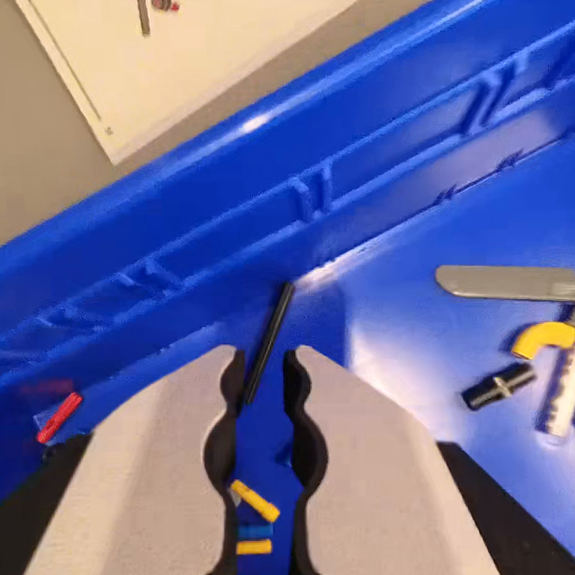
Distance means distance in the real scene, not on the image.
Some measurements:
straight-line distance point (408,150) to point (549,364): 98 mm.
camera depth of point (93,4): 223 mm.
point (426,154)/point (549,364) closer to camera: Point (426,154).
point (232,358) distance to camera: 117 mm.
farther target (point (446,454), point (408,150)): Point (408,150).
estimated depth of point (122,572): 64 mm.
